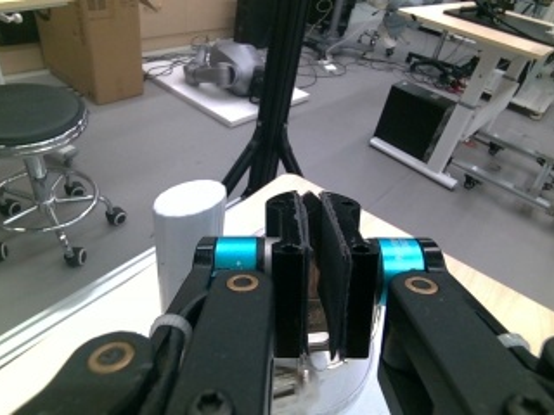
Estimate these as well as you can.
Work out how far the surface at <402, 248> is from the camera's viewpoint. Roughly is fine.

Approximately 8cm.

Depth difference? the surface at <463, 161> vs. the surface at <425, 339>. Roughly is fine.

Approximately 184cm.

Taking 330cm as the threshold, is the surface at <506, 227> beyond it from the camera? Reply YES or NO.

NO.

Am I right that the surface at <26, 182> is closer to the camera than the surface at <19, 377>, or not? Reply YES or NO.

NO.

If you stretched a string from the surface at <506, 227> straight to the surface at <11, 383>, how long would it be? Roughly is fine.

Approximately 184cm.

I want to know how far the surface at <11, 383> is from the camera. Roughly is fine.

Approximately 30cm.

If I drew a straight line from the surface at <26, 182> to the surface at <463, 161>, how long would it be? Roughly is fine.

Approximately 191cm.

